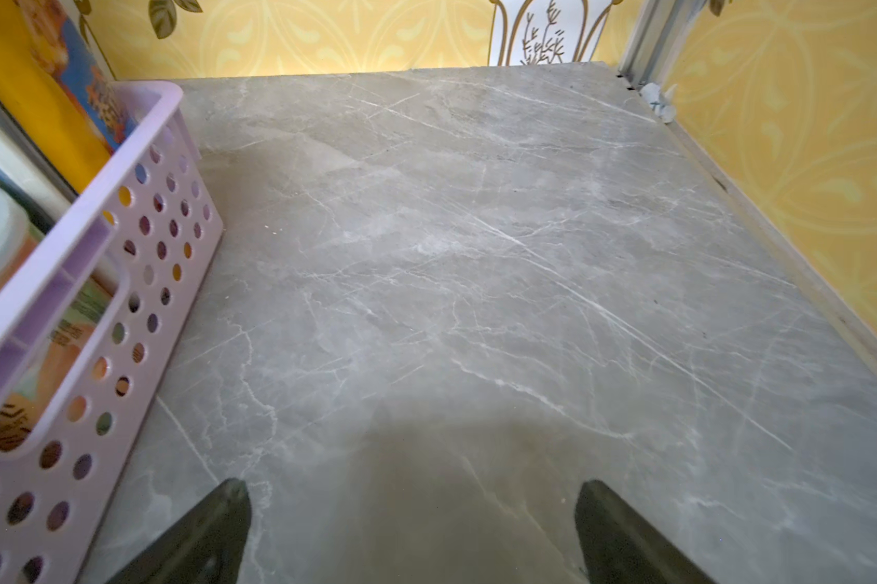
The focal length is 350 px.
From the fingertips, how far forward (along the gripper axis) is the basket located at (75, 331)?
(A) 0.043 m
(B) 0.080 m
A
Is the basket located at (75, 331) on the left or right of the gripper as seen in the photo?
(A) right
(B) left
B
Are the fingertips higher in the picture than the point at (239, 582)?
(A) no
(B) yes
B
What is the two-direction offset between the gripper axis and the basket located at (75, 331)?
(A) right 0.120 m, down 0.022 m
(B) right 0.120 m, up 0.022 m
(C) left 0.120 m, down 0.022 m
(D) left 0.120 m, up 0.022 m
D
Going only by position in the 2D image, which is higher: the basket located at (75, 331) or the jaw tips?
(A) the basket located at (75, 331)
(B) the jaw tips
A
